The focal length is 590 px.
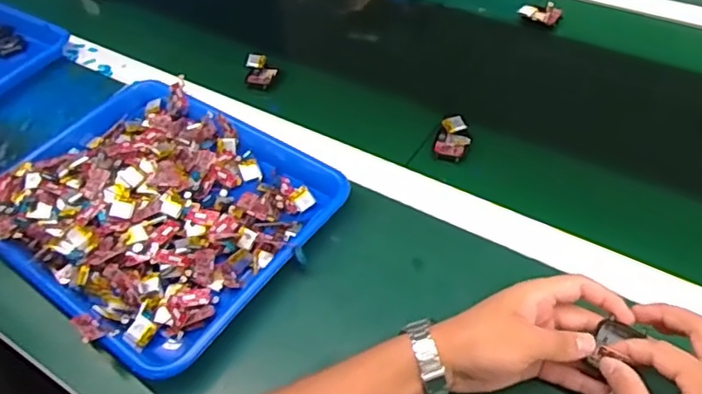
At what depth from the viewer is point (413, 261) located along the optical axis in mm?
534

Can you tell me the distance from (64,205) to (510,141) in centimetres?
44.3

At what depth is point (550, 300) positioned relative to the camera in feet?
1.400

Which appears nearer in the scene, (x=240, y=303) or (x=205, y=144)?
(x=240, y=303)

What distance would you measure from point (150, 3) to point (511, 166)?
1351 millimetres

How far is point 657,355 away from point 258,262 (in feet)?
1.068

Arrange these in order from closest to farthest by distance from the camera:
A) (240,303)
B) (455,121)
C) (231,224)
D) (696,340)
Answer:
(696,340), (240,303), (231,224), (455,121)

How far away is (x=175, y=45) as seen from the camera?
175.4 cm

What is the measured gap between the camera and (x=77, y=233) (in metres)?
0.561

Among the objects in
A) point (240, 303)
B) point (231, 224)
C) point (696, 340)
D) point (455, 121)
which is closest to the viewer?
point (696, 340)

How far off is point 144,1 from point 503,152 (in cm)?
132.0

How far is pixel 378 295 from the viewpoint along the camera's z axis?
0.525 metres

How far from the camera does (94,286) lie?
538 mm

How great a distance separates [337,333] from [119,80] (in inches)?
18.76

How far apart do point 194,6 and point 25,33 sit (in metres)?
0.967

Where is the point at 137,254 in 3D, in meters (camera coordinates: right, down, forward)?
(-0.190, 0.051, 0.548)

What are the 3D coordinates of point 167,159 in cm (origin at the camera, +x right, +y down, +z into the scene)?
(-18.6, -4.0, 62.2)

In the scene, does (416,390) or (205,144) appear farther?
(205,144)

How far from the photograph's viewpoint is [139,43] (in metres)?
1.671

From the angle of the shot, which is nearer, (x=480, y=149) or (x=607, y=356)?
(x=607, y=356)

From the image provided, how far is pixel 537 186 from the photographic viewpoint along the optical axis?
1.947ft

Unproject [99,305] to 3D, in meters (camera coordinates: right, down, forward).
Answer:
(-0.219, 0.095, 0.544)

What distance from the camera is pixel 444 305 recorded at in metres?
0.516
